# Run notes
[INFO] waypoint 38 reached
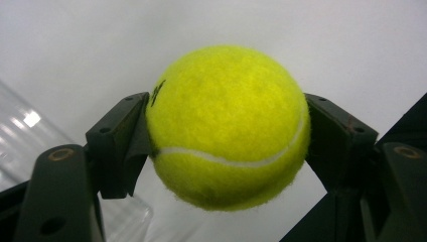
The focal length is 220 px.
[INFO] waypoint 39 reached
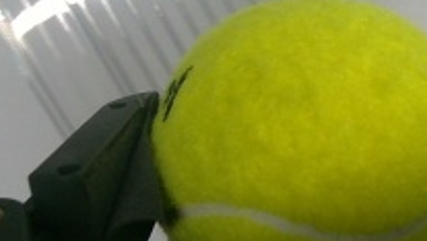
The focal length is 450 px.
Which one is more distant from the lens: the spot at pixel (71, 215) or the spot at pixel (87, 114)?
spot at pixel (87, 114)

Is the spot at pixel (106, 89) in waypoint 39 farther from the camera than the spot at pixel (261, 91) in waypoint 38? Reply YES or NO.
YES

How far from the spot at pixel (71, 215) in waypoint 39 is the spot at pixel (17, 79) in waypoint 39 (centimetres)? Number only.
17.9

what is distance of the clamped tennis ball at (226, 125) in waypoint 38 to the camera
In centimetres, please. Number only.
6.5

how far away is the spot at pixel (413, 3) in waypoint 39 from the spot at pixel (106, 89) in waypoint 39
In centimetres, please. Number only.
15.6

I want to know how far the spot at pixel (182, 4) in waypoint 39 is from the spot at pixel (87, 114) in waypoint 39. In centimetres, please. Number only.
7.1

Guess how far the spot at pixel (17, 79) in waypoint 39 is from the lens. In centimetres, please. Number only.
23.6

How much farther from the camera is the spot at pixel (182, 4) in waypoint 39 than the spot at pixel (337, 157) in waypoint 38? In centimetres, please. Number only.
14.6

